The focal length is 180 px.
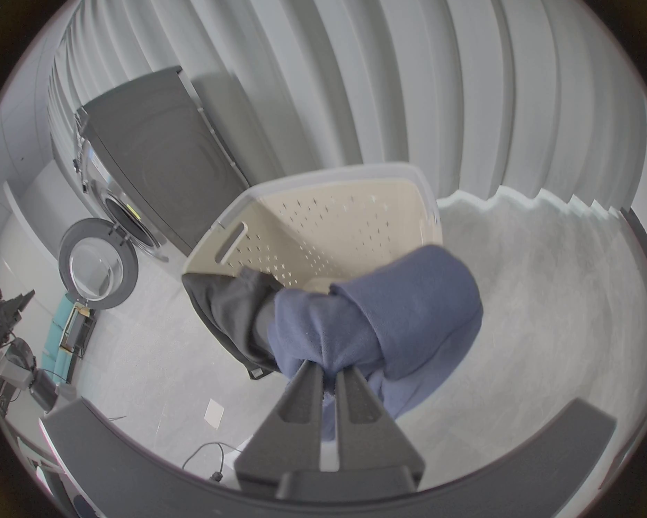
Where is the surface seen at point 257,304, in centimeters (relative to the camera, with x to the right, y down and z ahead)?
(-7.1, 4.8, 18.3)

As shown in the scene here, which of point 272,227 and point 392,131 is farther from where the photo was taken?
point 392,131

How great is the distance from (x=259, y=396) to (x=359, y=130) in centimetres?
93.2

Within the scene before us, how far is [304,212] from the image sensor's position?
1.300ft

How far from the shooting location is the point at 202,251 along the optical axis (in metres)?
0.310

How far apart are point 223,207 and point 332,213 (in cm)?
48.2

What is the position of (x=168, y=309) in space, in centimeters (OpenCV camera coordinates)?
(-89.8, 29.3, 82.4)

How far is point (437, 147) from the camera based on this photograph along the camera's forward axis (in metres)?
0.495

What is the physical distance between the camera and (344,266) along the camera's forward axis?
0.512 m

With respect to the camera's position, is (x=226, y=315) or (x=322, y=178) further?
(x=322, y=178)

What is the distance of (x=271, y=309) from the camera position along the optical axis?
18.2cm

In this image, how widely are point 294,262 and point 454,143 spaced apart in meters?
0.676

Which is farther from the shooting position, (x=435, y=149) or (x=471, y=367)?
(x=435, y=149)

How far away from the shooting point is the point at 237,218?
375 millimetres

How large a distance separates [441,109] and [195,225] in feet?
2.893

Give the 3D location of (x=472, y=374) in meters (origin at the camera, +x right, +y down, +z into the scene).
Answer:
(0.341, 0.267, 0.292)

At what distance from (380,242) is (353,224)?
7.1 centimetres

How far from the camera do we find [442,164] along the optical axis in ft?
1.731

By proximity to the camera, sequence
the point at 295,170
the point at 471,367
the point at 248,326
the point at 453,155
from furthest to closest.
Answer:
the point at 295,170, the point at 453,155, the point at 471,367, the point at 248,326

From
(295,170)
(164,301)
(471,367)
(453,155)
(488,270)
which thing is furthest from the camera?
(164,301)

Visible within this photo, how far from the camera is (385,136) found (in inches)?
20.68

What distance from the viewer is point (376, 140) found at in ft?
1.807

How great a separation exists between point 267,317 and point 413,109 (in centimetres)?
71.0
